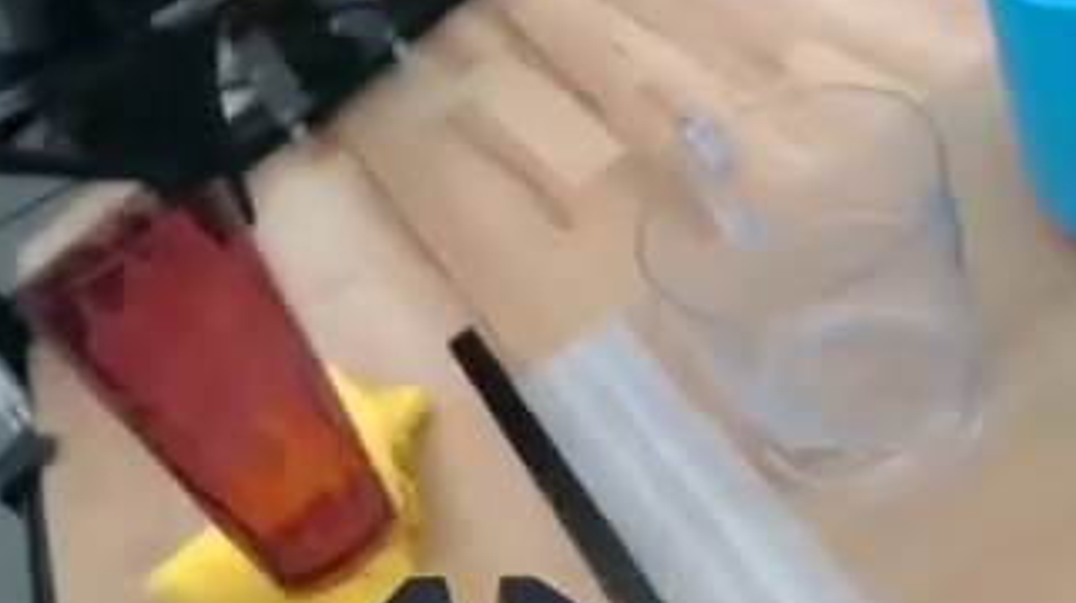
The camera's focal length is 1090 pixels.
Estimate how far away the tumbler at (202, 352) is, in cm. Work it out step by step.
Actual size ≈ 16.7 cm
Edges: (105, 232), (369, 557)
Size in the image = √((369 - 105)² + (557 - 232)²) = 419 px
Distance from the camera = focal length · actual size / size in the image = 1090 · 16.7 / 419 = 43.4 cm
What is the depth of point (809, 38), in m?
0.65
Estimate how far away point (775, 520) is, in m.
0.30
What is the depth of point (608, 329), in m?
0.38
